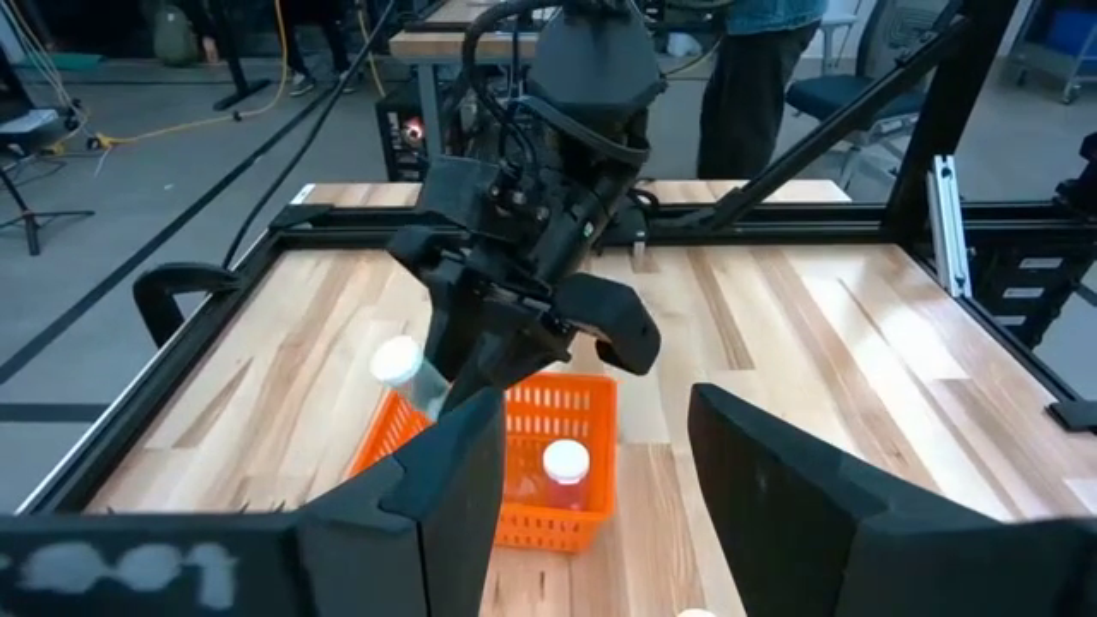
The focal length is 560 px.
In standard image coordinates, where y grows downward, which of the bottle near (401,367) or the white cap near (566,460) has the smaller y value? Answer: the bottle
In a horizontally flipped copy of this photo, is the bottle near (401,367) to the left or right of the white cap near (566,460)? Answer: right
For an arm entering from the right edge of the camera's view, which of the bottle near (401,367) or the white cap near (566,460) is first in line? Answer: the white cap
